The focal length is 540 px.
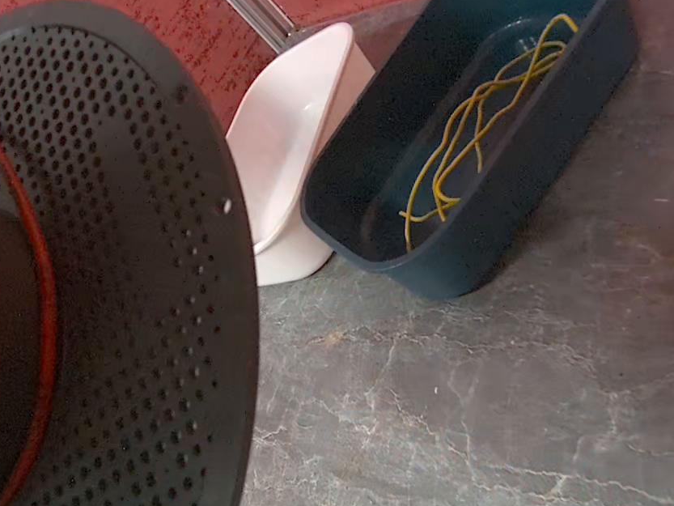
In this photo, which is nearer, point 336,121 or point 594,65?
point 594,65

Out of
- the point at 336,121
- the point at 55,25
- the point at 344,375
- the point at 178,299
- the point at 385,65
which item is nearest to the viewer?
the point at 178,299

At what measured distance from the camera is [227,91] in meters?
0.819

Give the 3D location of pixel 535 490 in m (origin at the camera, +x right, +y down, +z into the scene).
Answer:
(0.097, 0.108, 0.264)

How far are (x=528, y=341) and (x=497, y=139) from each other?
14.7cm

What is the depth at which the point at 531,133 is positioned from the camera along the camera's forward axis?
302 mm

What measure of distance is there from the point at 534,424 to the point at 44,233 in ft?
0.787

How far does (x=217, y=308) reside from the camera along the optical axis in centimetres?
11.5

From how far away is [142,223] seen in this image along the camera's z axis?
0.129 metres

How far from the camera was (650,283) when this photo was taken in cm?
27.3

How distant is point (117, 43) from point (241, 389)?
0.303ft

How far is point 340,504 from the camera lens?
1.109ft

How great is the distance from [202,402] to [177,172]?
49 mm

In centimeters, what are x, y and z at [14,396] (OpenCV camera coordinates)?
(-7.3, 3.1, 12.8)

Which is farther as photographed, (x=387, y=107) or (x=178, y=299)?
(x=387, y=107)

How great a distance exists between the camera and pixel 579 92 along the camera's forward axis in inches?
12.29

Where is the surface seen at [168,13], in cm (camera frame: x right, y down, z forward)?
(-22.9, -30.7, 75.4)

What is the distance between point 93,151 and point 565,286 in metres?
0.255

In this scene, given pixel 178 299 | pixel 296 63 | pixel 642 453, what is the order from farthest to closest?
pixel 296 63
pixel 642 453
pixel 178 299

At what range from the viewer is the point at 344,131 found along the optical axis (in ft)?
1.391

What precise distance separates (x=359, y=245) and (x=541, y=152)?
159 mm

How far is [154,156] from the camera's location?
131mm

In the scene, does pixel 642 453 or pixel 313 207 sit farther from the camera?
pixel 313 207
